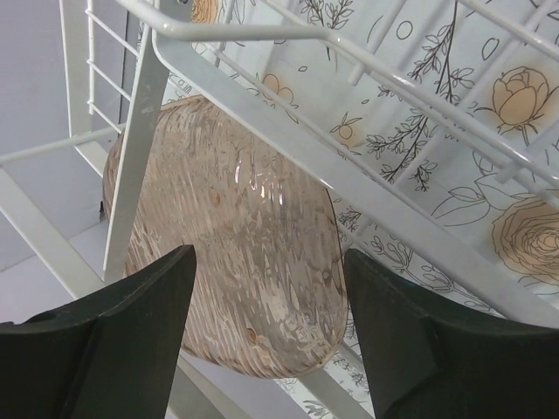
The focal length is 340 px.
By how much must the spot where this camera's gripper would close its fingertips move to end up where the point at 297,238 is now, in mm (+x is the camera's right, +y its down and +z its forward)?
(11, -8, -15)

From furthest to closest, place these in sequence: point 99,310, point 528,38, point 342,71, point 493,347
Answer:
1. point 342,71
2. point 528,38
3. point 99,310
4. point 493,347

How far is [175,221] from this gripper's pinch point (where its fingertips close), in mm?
48

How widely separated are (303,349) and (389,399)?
0.058 m

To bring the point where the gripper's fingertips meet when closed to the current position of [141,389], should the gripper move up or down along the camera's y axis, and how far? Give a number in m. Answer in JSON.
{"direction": "down", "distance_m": 0.028}

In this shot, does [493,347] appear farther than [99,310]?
No

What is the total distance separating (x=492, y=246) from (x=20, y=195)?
0.748 feet

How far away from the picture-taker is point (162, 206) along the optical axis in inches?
6.40

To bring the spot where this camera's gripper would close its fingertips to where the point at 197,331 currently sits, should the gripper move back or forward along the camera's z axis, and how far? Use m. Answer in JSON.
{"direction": "forward", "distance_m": 0.023}

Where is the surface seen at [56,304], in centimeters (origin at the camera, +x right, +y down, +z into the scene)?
(-20.7, 8.8, 32.4)

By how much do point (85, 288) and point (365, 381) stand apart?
0.185m

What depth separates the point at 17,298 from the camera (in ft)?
1.029

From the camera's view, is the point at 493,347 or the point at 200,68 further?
the point at 200,68

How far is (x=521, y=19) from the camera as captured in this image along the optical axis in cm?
10.9

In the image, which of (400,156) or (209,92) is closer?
(209,92)

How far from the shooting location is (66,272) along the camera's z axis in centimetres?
15.8

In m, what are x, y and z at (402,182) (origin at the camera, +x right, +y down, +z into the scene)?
(0.059, -0.014, 0.156)

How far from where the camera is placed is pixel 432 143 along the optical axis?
0.141 meters

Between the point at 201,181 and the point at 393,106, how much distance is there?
0.088 metres

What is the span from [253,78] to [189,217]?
0.074m

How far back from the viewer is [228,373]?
342mm

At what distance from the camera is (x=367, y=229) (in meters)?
0.178

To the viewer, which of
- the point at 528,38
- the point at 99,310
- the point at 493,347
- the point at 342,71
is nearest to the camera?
the point at 493,347

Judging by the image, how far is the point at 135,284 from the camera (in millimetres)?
98

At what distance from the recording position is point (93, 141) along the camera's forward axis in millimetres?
217

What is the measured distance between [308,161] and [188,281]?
0.076 metres

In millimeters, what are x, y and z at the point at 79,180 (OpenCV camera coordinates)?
(-182, -31, 322)
